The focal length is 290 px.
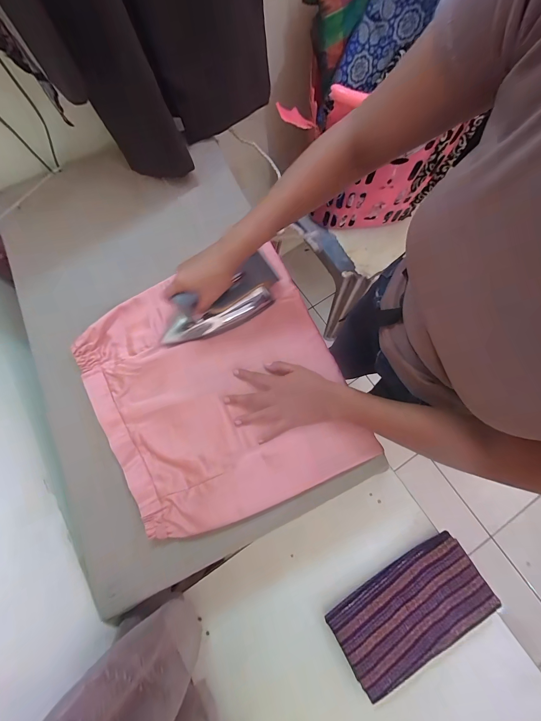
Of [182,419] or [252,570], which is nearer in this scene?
[182,419]

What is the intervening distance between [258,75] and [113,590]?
0.954 m

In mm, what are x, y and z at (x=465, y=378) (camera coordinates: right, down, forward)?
(202, 19, 306)

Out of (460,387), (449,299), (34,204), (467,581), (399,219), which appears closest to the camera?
(460,387)

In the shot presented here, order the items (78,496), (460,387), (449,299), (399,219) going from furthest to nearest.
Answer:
(399,219)
(78,496)
(449,299)
(460,387)

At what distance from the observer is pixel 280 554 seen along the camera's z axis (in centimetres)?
55.9

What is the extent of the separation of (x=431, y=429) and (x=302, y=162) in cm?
36.9

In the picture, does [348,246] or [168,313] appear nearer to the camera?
[168,313]

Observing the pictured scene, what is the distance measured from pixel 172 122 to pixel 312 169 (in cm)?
46.8

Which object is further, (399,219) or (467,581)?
(399,219)

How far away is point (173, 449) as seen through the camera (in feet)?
1.529

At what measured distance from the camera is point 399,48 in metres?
0.646

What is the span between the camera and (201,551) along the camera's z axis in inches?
17.11

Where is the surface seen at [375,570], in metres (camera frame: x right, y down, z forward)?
(0.195, 0.391, 0.549)

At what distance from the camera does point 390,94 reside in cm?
29.2

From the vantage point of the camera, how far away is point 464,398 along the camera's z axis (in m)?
0.294

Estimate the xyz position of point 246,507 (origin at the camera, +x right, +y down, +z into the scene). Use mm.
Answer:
(-36, 218, 437)

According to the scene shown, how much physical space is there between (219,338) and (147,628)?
42.4 cm

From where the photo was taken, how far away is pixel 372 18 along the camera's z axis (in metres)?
0.601

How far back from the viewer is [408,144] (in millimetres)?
310

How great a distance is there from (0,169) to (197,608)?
0.967m

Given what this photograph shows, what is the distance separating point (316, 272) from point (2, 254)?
1148 mm

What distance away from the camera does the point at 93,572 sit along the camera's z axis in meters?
0.427
